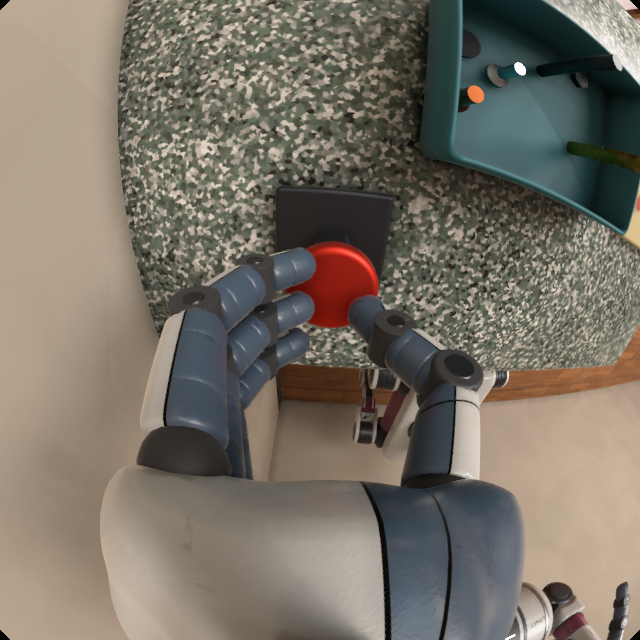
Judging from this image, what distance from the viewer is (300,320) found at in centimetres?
12.7

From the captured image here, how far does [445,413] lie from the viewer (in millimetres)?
72

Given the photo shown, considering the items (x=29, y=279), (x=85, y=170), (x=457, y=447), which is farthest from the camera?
(x=85, y=170)

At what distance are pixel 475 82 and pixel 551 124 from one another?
3.40 inches

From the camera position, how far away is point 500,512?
30mm

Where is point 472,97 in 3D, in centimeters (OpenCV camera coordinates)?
(9.3, -13.6, 10.5)

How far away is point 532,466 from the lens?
1.14 m

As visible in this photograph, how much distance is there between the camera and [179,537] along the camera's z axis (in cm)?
2.2

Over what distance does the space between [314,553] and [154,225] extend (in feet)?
0.88

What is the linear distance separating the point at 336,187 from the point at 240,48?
14.4 centimetres

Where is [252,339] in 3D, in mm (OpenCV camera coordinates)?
(-27, 8, 103)

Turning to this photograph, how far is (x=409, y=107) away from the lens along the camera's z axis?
0.489ft

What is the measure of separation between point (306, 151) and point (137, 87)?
17.0 cm

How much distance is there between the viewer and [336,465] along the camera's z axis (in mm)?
1248

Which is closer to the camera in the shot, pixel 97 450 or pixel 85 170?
pixel 85 170

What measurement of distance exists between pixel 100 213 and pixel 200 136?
4.27 inches

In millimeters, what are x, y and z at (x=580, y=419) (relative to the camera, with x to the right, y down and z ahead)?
(2163, 826, 1363)

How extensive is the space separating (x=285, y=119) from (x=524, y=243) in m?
0.24

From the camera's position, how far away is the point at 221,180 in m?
0.19

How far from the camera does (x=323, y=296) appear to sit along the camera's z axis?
0.478 ft

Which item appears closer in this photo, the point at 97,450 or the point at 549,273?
the point at 97,450

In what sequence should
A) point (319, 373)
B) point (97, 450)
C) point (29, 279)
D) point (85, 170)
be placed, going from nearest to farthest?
point (29, 279) → point (85, 170) → point (97, 450) → point (319, 373)

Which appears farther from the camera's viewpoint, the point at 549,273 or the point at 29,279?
the point at 549,273
